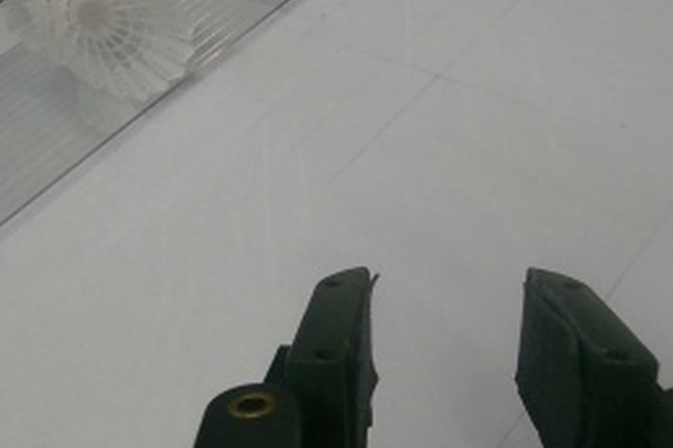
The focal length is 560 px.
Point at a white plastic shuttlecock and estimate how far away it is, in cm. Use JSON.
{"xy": [115, 37], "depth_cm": 30.1}
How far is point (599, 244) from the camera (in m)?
0.190
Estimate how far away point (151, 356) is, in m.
0.203
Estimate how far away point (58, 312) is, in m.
0.225
